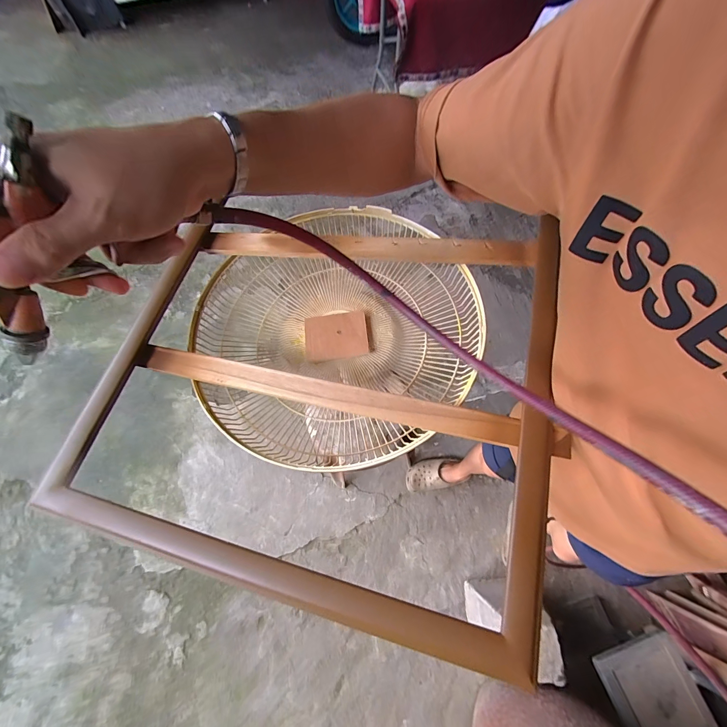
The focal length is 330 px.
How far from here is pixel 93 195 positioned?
17.7 centimetres

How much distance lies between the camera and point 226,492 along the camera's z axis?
4.303 feet

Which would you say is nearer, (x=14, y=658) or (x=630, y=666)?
(x=630, y=666)

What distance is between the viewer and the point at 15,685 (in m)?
1.089

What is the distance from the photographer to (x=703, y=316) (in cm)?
20.4

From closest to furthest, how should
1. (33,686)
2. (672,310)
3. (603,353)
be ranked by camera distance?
(672,310)
(603,353)
(33,686)

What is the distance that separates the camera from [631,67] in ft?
0.595

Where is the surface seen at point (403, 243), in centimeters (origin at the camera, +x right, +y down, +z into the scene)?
(6.4, -19.1, 52.6)

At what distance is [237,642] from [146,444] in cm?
82.3

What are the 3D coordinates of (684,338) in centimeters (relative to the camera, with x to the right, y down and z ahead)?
(21.5, -1.7, 22.1)

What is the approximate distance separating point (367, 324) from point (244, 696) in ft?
4.305

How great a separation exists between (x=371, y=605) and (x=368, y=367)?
0.308m

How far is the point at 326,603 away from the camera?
1.085 ft

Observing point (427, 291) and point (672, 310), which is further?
point (427, 291)

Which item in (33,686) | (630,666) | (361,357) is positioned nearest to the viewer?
(361,357)

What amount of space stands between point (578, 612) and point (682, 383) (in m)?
1.299

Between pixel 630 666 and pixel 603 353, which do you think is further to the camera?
pixel 630 666

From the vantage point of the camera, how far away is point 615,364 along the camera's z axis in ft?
0.948

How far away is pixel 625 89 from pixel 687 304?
13.3cm

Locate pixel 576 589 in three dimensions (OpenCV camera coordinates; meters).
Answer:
(0.744, 0.790, 1.151)

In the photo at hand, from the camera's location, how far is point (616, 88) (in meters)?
0.190

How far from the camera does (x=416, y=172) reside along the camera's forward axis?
0.351m
